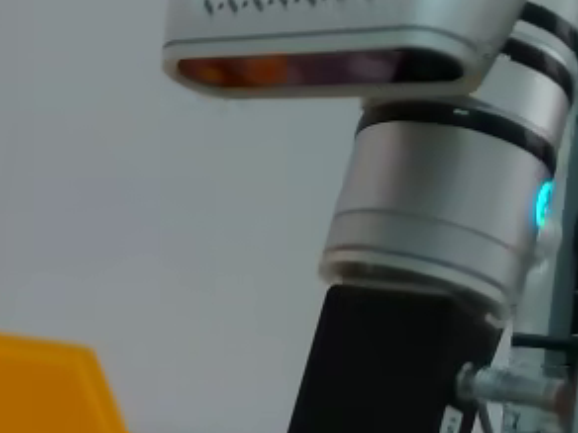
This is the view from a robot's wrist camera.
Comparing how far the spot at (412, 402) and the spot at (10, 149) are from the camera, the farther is the spot at (10, 149).
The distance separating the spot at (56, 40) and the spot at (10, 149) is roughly 84 millimeters.
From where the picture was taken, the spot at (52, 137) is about 842 millimeters away.
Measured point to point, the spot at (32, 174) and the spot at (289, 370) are 229 millimeters apart.
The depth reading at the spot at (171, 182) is 829 millimeters.
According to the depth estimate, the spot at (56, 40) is 838 millimeters from the camera.
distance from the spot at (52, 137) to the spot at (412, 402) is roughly 583 millimeters
